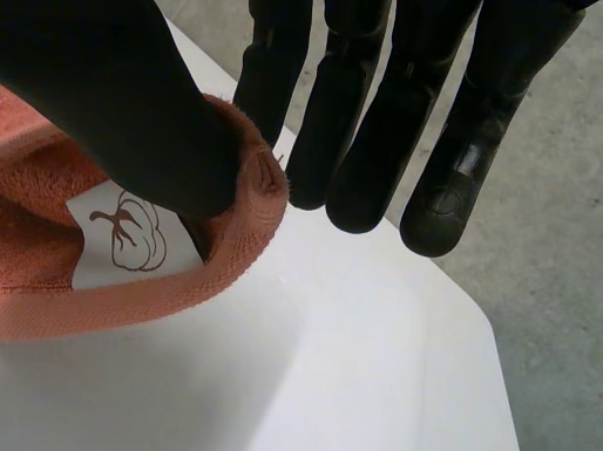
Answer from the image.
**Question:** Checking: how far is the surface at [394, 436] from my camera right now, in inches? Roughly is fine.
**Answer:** around 12 in

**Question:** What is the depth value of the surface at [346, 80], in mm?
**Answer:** around 149 mm

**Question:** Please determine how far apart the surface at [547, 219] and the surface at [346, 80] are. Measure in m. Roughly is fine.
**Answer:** around 0.60 m

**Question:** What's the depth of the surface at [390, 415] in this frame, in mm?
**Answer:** around 317 mm

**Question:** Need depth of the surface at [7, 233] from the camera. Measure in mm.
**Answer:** around 169 mm

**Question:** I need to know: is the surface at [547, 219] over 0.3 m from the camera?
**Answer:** yes

